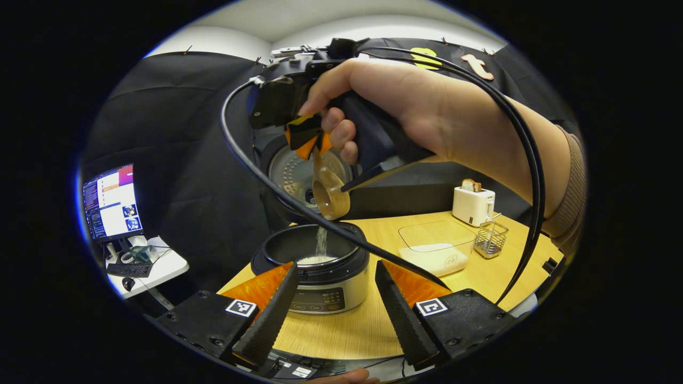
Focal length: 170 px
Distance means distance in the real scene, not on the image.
Q: What is the Euclidean distance between point (x=217, y=145) and point (x=218, y=153)? Reply in plain English.
A: roughly 54mm
Q: Is point (x=217, y=145) more distant from the camera than 440mm? Yes or no?
A: yes
Q: Between point (x=325, y=290) and point (x=218, y=153), which is at greater depth? Reply in plain English.
A: That's point (x=218, y=153).
Q: How much distance separates the camera from point (x=408, y=192)? Reply in plain English.
A: I'd estimate 750mm.
Q: Tell me which of point (x=341, y=119) and point (x=342, y=256) is more distant from the lens. Reply in plain English.
A: It would be point (x=342, y=256).
